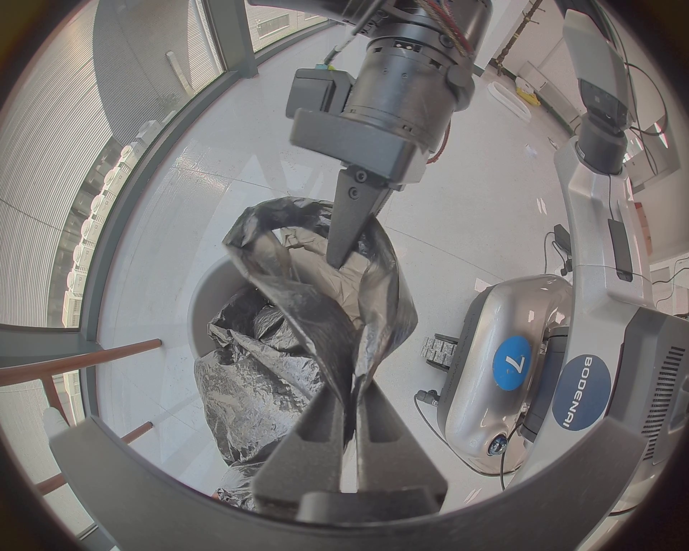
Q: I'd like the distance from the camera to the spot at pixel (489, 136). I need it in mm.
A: Roughly 627 mm
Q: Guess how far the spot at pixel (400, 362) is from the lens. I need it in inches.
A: Roughly 18.3 in
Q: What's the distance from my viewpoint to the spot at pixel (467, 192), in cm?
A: Roughly 55.5 cm
